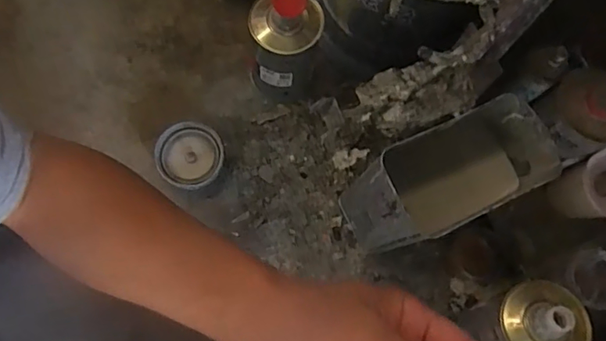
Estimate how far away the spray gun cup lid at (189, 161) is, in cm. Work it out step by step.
Opposite edges: (154, 156), (225, 156)
True span ≈ 10.8 cm
Span in the image = 225 − 154 = 71 px
Focal length ≈ 500 px
Depth = focal length × true span / span in the image = 500 × 10.8 / 71 = 76.1 cm
